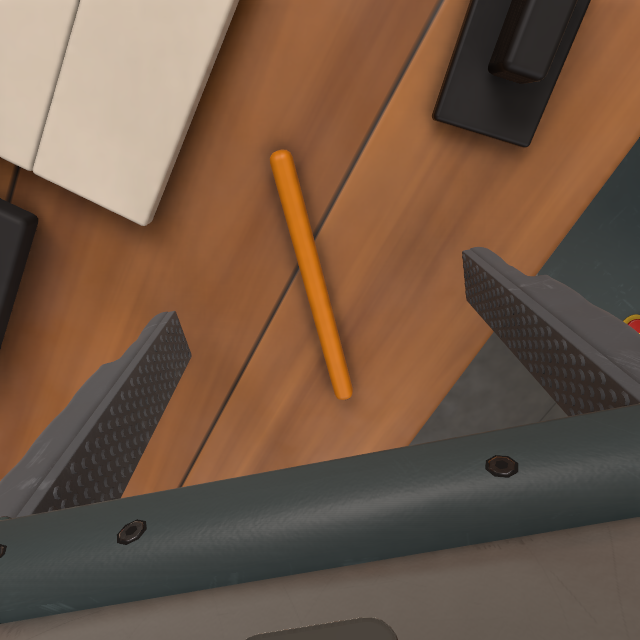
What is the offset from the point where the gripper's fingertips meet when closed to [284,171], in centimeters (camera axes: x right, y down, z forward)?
(-1.6, -5.7, -1.1)

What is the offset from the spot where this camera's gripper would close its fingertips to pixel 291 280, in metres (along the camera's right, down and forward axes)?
(-0.015, -0.013, 0.019)

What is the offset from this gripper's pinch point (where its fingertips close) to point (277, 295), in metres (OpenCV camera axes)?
(-0.022, -0.006, 0.022)

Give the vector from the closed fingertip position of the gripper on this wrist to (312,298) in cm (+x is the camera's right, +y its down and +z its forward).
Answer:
(-0.4, -0.4, 1.3)

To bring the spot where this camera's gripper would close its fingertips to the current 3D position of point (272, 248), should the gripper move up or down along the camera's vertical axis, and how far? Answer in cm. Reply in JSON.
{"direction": "up", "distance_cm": 2.8}

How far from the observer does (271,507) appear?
0.071 metres

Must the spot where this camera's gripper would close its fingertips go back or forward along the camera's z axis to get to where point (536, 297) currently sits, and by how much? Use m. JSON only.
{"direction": "back", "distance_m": 0.067}

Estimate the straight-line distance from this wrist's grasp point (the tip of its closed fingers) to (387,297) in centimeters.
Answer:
4.2

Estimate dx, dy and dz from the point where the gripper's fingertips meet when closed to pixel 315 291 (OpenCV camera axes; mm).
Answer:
(-3, -7, 11)

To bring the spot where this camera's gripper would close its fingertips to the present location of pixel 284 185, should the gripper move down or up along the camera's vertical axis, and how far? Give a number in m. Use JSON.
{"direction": "up", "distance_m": 0.052}

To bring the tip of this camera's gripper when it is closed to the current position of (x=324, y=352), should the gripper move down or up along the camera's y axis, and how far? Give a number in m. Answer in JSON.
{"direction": "down", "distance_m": 0.023}

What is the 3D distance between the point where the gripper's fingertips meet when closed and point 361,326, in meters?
0.038

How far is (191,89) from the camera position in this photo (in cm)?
18.2

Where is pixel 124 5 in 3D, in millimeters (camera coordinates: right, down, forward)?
(-73, -117, 171)

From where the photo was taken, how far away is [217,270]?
0.735 feet

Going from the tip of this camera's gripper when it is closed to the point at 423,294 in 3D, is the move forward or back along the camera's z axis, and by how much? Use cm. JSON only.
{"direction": "forward", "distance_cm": 2.4}

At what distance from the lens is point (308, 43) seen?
7.36 inches

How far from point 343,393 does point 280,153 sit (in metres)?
0.123
